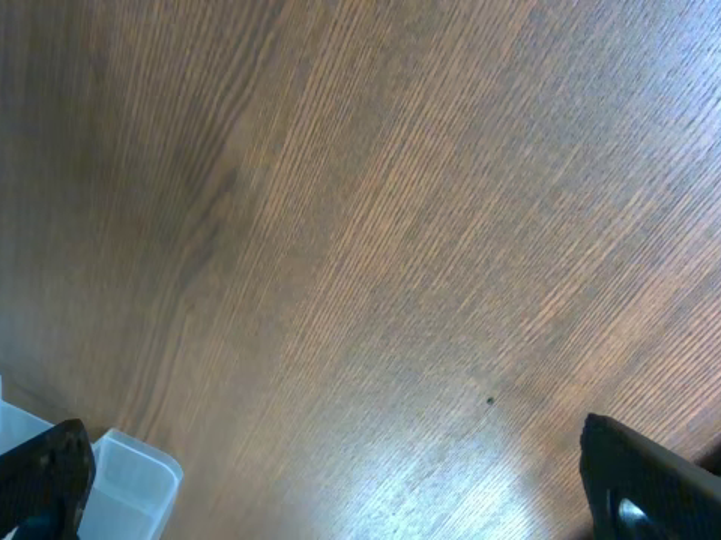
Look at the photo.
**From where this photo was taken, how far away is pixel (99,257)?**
Around 12.1 in

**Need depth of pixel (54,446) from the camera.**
Around 3.3 in

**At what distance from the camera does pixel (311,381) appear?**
Around 12.6 in

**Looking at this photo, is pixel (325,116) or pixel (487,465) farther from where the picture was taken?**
Pixel (487,465)

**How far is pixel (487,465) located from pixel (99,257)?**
Around 11.4 in

